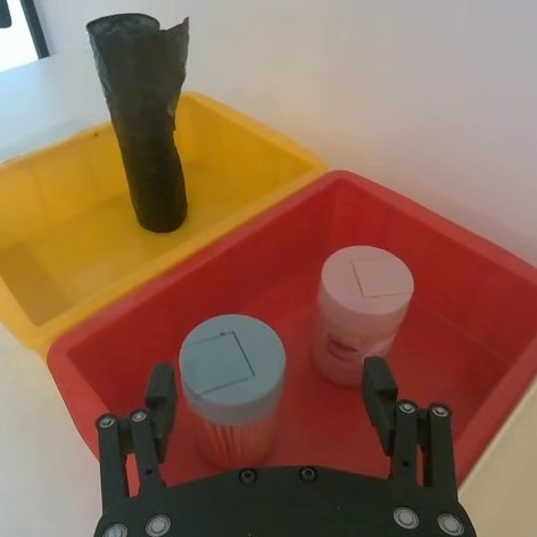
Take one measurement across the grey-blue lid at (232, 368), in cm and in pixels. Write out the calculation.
Physical size: about 5.0 cm
Edges: (232, 314), (232, 424)
Size in the image = 424 - 314 = 110 px
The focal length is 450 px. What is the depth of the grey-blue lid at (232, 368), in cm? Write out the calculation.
Distance = focal length * physical size / size in the image = 450 * 5.0 / 110 = 20.5 cm
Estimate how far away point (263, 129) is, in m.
0.38
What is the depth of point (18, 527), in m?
0.24
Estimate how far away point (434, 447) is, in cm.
13.4
